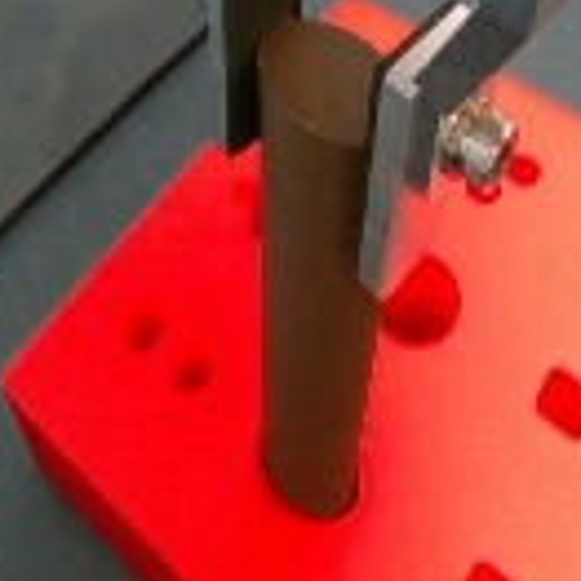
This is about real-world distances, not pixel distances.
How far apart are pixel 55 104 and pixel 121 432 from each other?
182mm

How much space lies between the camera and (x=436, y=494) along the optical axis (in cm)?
23.1

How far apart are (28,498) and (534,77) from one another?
32.4cm

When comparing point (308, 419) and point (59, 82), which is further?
point (59, 82)

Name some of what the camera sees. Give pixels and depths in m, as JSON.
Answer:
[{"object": "red block", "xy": [210, 481], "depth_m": 0.235}]

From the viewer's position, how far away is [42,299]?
1.104 feet

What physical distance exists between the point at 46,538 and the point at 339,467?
13.6cm

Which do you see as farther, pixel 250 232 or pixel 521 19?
pixel 250 232

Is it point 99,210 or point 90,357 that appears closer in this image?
point 90,357

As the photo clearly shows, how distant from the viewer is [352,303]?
16.7cm

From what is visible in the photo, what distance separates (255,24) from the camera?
14.8cm

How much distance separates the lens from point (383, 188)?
127 millimetres

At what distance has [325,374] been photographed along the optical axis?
7.18 inches

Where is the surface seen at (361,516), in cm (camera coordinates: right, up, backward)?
(2.3, -5.6, -22.8)

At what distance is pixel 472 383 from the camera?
0.252m

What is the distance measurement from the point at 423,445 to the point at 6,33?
26.4 centimetres

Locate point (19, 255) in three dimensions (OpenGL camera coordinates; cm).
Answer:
(-13.8, 1.3, -35.1)

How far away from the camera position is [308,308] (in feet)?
0.548
